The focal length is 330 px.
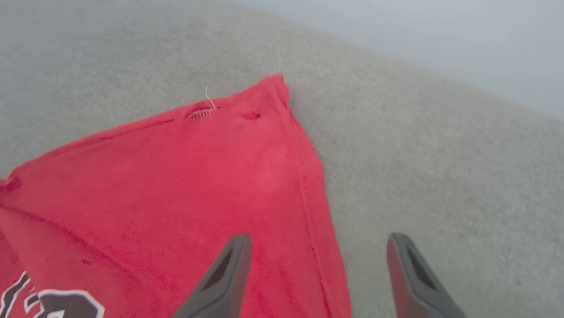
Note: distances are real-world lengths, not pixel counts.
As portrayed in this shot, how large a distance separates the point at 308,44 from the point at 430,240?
0.210 metres

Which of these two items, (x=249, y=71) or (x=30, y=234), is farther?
(x=249, y=71)

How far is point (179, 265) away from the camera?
19.8 centimetres

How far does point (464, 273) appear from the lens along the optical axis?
0.192 meters

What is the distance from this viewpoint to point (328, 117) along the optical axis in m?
0.270

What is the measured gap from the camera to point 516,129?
24.9 cm

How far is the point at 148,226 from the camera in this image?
0.215 m

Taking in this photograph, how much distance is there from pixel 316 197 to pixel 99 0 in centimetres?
35.5

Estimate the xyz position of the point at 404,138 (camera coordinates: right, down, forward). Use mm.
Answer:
(94, -16, 251)

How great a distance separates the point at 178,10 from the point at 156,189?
225mm

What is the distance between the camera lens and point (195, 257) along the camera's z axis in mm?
199

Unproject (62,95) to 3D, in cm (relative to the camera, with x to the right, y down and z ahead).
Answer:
(-19.9, -5.7, 32.0)

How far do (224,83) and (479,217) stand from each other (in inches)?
8.98

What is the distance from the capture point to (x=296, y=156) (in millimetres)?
239

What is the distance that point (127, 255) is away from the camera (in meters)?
0.205

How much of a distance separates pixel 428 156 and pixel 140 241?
20.6cm

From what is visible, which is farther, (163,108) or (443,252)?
(163,108)

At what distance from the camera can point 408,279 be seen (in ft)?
0.277

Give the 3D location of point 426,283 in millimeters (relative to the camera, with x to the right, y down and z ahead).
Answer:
(38, 32, 83)

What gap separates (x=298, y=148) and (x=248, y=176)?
42 mm

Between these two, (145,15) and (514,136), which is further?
(145,15)
